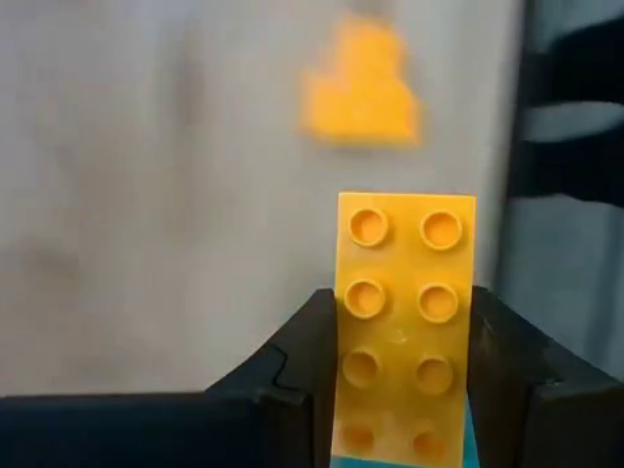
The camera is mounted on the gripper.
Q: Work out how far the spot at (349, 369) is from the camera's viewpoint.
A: 0.096 m
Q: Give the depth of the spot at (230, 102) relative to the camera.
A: 0.235 m
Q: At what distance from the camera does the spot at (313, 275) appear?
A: 0.270 m
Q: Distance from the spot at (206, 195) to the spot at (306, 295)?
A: 0.086 m
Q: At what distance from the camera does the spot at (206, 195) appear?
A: 0.239 m
